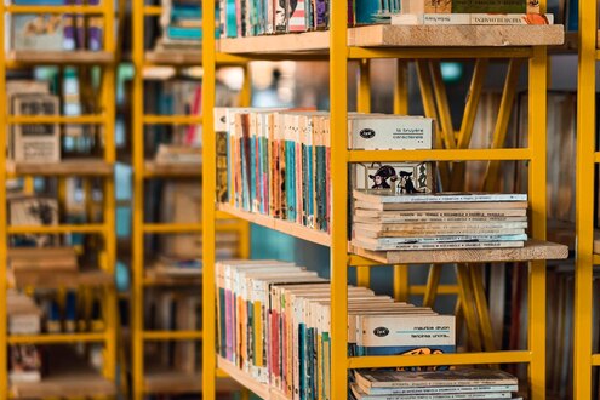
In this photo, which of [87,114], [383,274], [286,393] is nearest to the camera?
[286,393]

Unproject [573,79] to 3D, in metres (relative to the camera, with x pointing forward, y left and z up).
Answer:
(4.95, -0.91, 0.40)

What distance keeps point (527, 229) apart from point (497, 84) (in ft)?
5.28

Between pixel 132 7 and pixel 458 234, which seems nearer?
pixel 458 234

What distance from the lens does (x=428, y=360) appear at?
10.9ft

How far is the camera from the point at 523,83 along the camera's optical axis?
5.10 m

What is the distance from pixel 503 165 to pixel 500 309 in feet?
1.32

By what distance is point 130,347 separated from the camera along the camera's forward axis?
22.0 ft

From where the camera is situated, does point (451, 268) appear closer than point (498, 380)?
No

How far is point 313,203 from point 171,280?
258 centimetres

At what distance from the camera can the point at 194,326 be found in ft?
20.5

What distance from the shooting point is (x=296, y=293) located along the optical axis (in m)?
3.72

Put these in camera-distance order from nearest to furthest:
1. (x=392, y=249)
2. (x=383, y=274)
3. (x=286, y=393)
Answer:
1. (x=392, y=249)
2. (x=286, y=393)
3. (x=383, y=274)

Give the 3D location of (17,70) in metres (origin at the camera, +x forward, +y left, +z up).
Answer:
(6.94, 1.32, 0.61)

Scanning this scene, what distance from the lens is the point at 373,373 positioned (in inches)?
130

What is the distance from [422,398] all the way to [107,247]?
2954 mm

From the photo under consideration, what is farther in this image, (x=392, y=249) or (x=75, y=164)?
(x=75, y=164)

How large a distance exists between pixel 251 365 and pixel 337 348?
2.57ft

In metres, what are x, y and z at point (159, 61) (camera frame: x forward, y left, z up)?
(5.87, 0.56, 0.55)

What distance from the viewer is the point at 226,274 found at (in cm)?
424

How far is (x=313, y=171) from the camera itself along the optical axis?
11.5ft

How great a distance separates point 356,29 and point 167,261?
2.98 m

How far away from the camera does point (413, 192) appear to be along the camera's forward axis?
3.28m
